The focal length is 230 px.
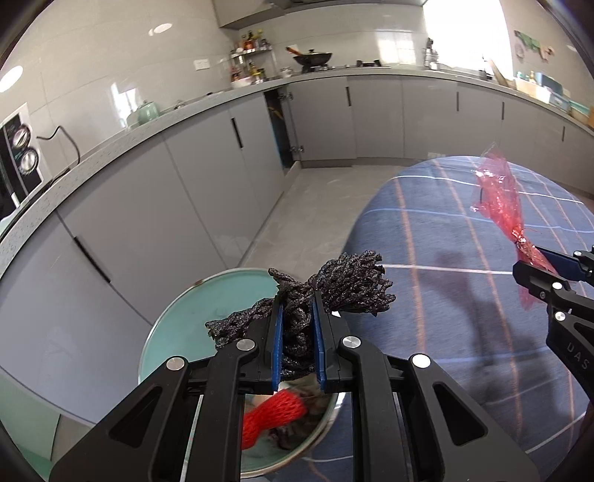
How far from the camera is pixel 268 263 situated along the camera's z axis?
43.42 inches

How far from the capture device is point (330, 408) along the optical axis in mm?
131

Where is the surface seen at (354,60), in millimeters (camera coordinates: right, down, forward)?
(529, -1603, 1493)

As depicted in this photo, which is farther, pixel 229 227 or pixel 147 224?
pixel 229 227

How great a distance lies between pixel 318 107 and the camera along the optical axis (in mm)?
1446

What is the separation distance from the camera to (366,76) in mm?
1190

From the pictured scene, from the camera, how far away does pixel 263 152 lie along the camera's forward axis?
1.169m

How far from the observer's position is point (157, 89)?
96.4 cm

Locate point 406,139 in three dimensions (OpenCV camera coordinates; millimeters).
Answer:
(827, -764, 1416)

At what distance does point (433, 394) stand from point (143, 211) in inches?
26.63

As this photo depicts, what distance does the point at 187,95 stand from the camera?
119.6cm

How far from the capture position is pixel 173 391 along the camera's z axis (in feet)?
0.164

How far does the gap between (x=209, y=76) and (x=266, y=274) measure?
1.826 m

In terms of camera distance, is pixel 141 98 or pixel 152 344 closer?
pixel 152 344

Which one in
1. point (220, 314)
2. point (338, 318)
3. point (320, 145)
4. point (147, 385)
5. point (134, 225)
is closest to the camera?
point (147, 385)

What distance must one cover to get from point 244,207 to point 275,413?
0.944 meters

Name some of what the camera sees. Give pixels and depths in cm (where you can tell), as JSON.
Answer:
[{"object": "red net", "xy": [273, 415]}, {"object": "open green trash bin", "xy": [178, 326], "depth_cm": 24.2}]

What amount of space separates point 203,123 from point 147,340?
0.764 meters
